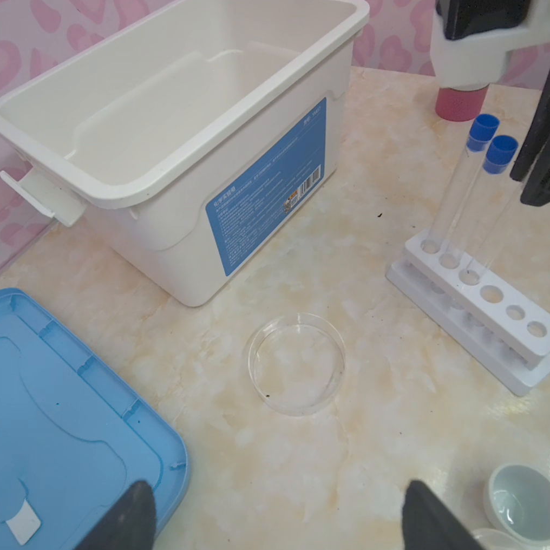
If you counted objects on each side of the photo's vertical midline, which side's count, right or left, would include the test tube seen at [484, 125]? right
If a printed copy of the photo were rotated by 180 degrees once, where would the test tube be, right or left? left
